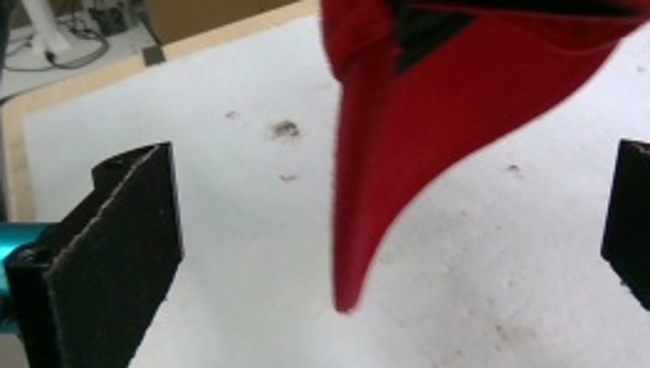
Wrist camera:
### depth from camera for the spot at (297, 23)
21.2in

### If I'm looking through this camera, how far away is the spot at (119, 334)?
3.1in

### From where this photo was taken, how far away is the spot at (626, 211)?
3.8in

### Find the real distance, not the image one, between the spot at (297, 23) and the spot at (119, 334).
19.4in

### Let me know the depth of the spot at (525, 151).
13.0in

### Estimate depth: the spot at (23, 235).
3.0in

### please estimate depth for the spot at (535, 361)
8.9in

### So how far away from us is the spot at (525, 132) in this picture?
13.7in

